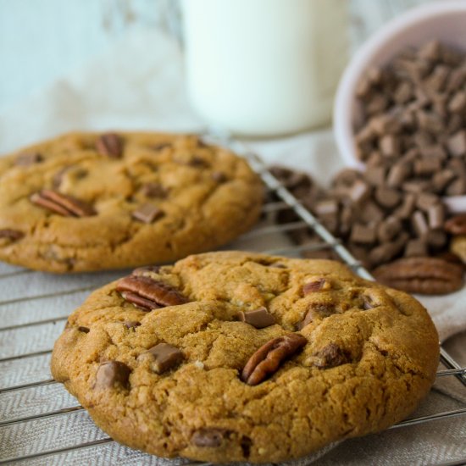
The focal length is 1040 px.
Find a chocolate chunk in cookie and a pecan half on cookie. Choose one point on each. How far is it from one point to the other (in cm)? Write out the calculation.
Chocolate chunk in cookie: at (162, 357), depth ≈ 28.4 cm
Pecan half on cookie: at (271, 357), depth ≈ 28.2 cm
Gap in the image plane ≈ 3.0 cm
Depth gap = 28.4 − 28.2 = 0.2 cm
Distance = √(gap in the image plane² + depth gap²) = √(3.0² + 0.2²) = 3.0 cm
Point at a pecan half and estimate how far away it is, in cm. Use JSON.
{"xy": [149, 292], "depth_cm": 31.5}
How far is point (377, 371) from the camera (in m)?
0.285
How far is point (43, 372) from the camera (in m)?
0.326
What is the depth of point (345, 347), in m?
0.291
